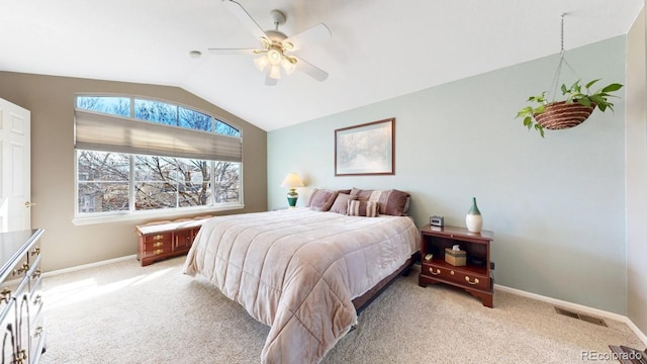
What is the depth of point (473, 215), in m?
2.398
